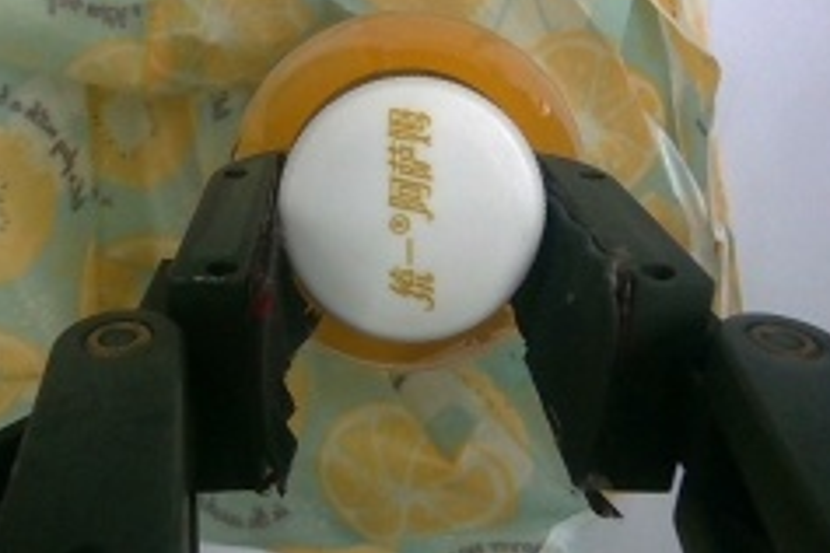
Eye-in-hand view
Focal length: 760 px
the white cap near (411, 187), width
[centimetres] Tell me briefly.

I'd put it at 3.2cm.

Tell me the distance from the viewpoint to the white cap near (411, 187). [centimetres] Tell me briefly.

That's 9.0cm.

